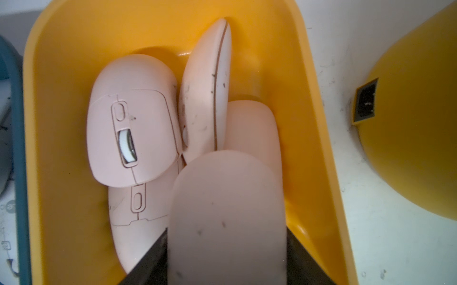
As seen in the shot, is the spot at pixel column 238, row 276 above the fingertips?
no

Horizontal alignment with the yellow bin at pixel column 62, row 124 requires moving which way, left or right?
left

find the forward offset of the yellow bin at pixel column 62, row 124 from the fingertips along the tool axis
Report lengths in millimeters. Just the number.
31

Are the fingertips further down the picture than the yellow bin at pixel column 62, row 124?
yes

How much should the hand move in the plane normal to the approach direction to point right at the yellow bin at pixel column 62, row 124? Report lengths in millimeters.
105 to the left / 52 up

